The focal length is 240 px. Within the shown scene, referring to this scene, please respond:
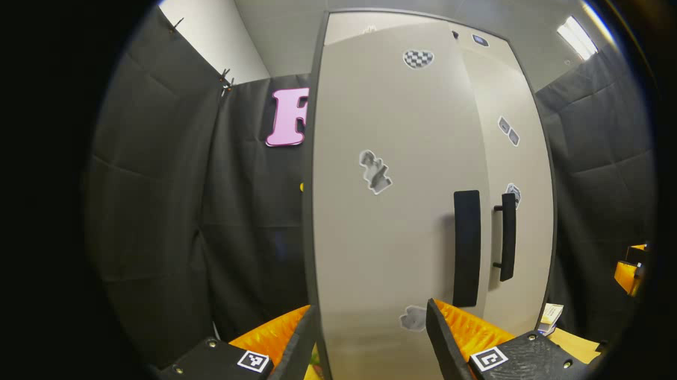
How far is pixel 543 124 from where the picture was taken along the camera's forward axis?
0.353m

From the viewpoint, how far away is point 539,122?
1.158 feet

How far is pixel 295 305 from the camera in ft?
3.225

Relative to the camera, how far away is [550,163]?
343 millimetres

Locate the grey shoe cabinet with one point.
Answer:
[386,235]

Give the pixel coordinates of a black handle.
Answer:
(466, 246)
